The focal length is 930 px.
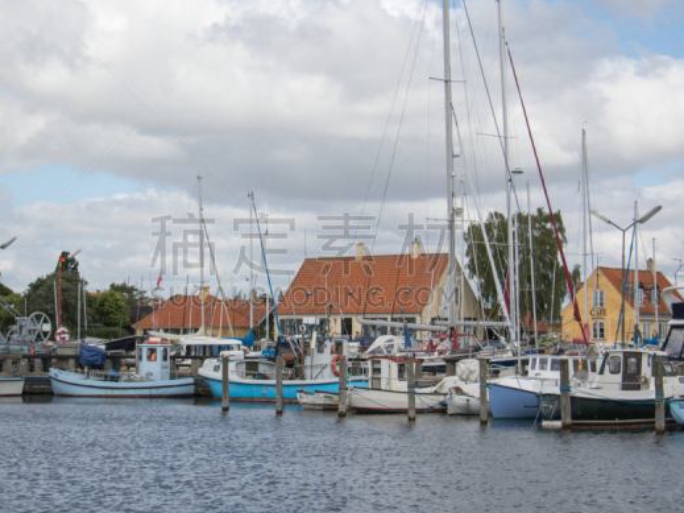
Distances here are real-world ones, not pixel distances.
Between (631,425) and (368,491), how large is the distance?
15606 mm

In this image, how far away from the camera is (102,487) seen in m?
24.3

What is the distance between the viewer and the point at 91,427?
38.4 meters

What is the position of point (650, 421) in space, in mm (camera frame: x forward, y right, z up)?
(35580, 11619, -6223)

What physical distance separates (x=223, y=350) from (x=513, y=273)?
17878 mm

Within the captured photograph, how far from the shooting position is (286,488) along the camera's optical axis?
24075mm

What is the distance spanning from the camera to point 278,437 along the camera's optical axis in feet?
113

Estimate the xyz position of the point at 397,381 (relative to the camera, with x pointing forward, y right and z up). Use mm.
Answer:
(43192, 2553, -5803)

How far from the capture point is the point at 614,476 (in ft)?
83.8

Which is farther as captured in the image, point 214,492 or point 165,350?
point 165,350

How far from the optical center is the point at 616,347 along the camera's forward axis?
137 feet

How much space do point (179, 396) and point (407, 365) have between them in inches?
731

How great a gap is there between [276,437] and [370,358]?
11.1 metres

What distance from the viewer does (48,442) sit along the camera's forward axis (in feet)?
109

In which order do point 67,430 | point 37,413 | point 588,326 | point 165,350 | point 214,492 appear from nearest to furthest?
point 214,492
point 67,430
point 37,413
point 165,350
point 588,326

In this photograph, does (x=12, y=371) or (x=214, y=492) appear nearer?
(x=214, y=492)

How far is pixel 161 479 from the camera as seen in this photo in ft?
83.7

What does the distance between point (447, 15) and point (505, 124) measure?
8723 millimetres

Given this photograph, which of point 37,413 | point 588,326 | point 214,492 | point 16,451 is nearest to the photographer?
point 214,492

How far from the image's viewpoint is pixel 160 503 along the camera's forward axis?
72.7 ft

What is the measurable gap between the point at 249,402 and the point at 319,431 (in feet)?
46.0

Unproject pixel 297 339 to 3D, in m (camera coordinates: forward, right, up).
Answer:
(51.75, -2.50, -4.63)
